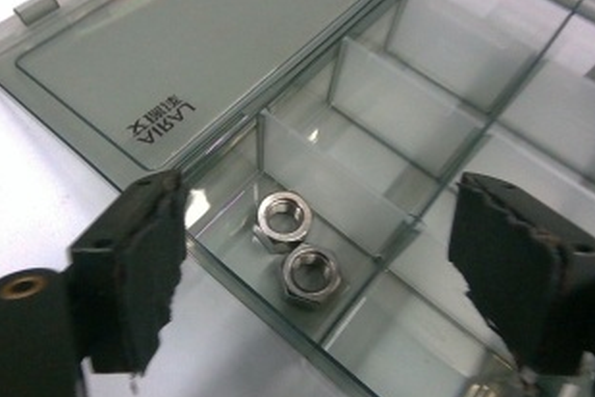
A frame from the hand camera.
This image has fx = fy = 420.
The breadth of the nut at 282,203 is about 2.2 centimeters.
